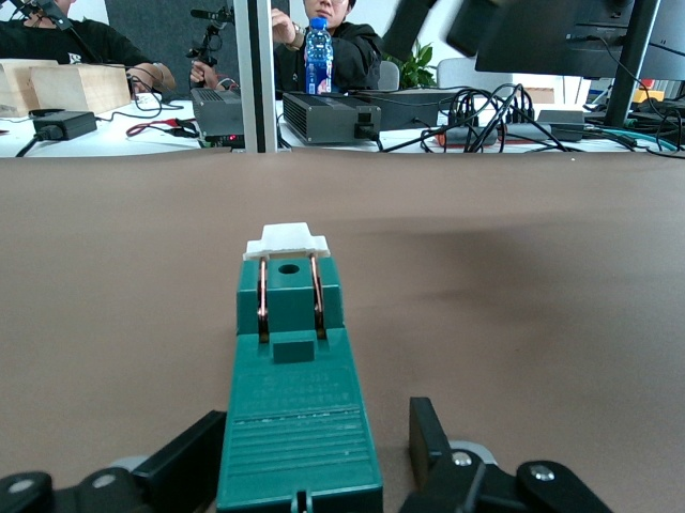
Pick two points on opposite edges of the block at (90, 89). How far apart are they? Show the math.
Physical span ≈ 18.5 cm
Opposite edges: (34, 89), (127, 89)
Span in pixels = 127 - 34 = 93 px
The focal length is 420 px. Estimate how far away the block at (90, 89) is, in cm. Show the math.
Distance = focal length · physical span / span in pixels = 420 · 18.5 / 93 = 83.5 cm
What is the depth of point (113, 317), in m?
0.214
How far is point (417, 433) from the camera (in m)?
0.133
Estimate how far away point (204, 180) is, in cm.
43.7
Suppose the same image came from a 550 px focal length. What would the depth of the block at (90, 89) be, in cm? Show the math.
Distance = focal length · physical span / span in pixels = 550 · 18.5 / 93 = 109.4 cm
